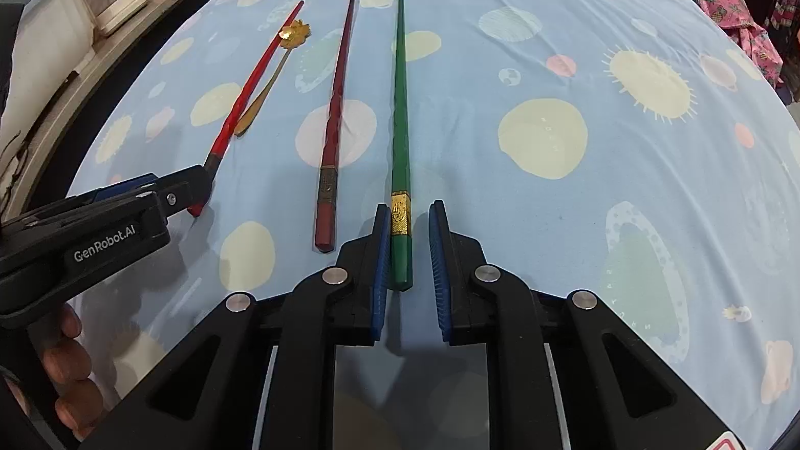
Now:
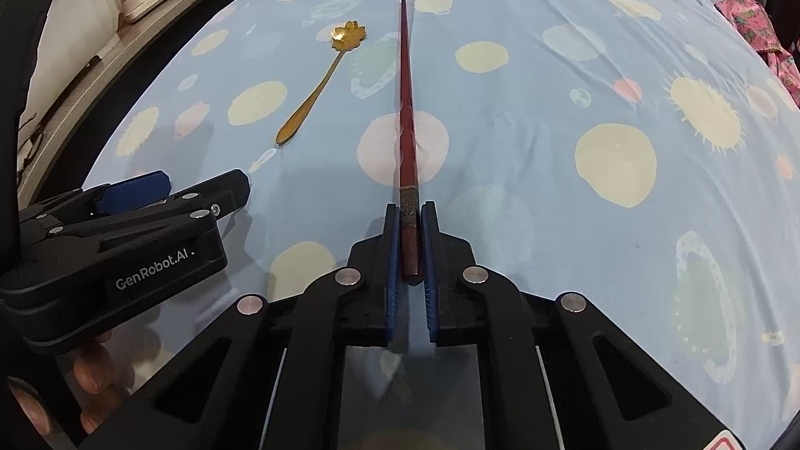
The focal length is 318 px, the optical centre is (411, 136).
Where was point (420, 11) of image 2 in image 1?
[364, 6]
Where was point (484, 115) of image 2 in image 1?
[412, 100]
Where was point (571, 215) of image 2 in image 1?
[489, 189]
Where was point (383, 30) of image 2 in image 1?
[329, 27]
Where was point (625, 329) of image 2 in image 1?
hidden
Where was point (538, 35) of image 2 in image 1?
[474, 21]
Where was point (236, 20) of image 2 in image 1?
[200, 28]
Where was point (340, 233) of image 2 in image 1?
[278, 213]
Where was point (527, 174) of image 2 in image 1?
[447, 152]
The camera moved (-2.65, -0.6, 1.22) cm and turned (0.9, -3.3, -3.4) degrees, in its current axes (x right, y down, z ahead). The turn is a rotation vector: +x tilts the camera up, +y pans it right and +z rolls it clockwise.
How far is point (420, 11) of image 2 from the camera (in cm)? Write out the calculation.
Match in image 1: (364, 6)
Lens distortion: too large to triangulate
Depth ≈ 25.1 cm
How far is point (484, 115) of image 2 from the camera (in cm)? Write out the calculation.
Match in image 1: (412, 100)
Lens distortion: small
With the camera's turn undone = (412, 100) rotated by (-0.9, 3.3, 3.4) degrees = (432, 106)
Parallax in x = 432 - 484 = -52 px
Pixels from centre = 432 - 411 = 21 px
Depth = (focal length · move right - pixels from centre · move ahead) / parallax = (318 · (-2.65) - 21 · 1.22) / (-52) = (-842.7 - 25.62) / (-52) = -868.32 / (-52) = 16.7 cm
